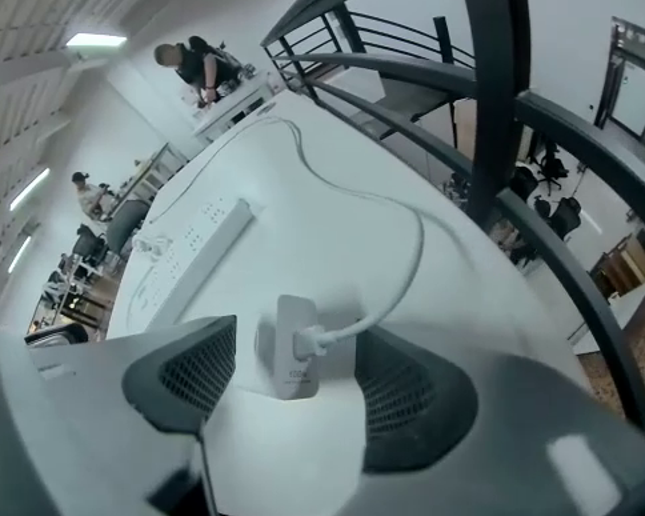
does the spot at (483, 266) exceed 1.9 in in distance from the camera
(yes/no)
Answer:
yes
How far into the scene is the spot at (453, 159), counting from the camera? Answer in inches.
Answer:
13.1 in
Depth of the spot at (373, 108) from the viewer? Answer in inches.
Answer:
20.0 in
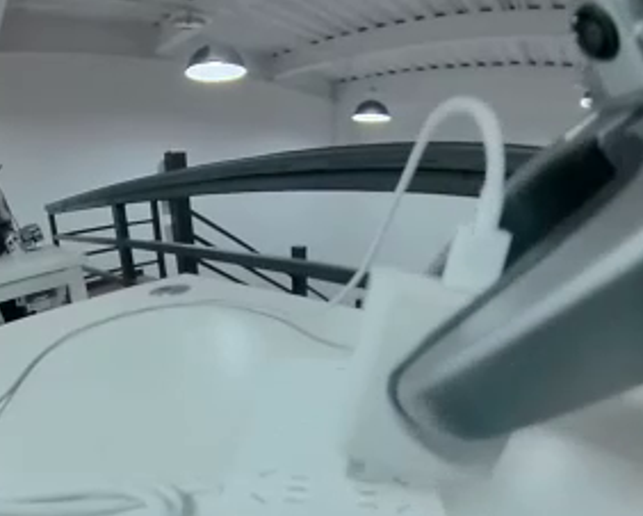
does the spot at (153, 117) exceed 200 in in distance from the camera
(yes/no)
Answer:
no
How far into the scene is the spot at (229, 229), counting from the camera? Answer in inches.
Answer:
152.8 in
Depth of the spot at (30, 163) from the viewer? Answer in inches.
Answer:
103.0 in
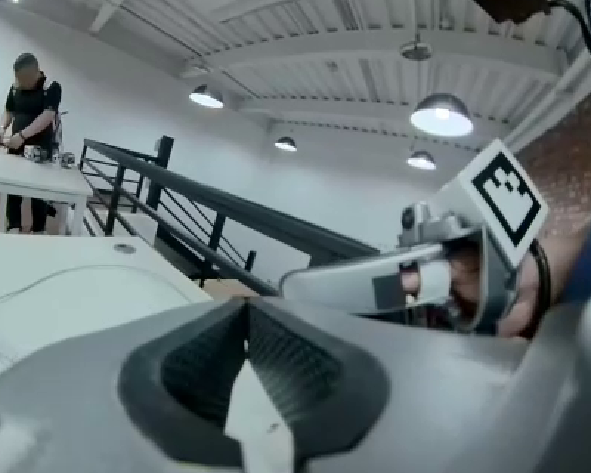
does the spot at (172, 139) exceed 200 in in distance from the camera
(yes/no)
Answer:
no
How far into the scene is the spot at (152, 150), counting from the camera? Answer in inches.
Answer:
118.7 in
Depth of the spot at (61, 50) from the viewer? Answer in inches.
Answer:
47.4 in
